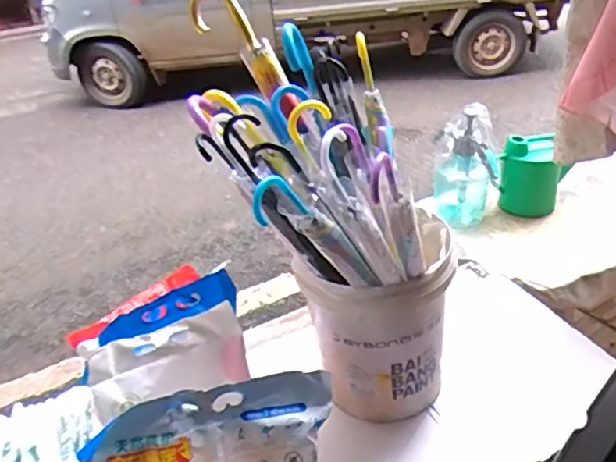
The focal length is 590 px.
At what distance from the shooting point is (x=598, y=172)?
186.5 cm

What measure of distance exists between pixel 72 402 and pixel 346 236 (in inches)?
25.28

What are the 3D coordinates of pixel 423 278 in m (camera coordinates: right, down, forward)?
(0.191, 0.078, 0.962)

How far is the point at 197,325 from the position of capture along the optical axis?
937mm

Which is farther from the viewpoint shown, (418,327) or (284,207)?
(418,327)

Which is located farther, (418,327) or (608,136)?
(608,136)

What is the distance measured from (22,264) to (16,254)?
0.11 metres

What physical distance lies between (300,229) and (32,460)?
2.147ft

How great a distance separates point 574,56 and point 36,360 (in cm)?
199.6

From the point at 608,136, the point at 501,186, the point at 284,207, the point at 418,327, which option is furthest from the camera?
the point at 501,186

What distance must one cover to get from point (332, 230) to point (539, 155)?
1001 millimetres

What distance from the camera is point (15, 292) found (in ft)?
8.10

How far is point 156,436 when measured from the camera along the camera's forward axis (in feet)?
2.48

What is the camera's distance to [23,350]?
2.16 meters

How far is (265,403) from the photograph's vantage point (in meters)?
0.81

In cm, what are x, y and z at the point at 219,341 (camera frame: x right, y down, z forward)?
(-13.8, 17.4, 93.0)

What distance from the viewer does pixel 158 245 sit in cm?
274.7

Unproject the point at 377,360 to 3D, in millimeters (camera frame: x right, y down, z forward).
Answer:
(124, 230, 1041)

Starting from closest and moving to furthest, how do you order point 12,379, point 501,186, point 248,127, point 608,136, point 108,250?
point 248,127, point 608,136, point 501,186, point 12,379, point 108,250

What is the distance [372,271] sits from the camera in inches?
35.98

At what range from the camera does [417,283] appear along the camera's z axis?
0.96 meters

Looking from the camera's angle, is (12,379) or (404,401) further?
(12,379)

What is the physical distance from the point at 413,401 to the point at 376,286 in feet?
1.02
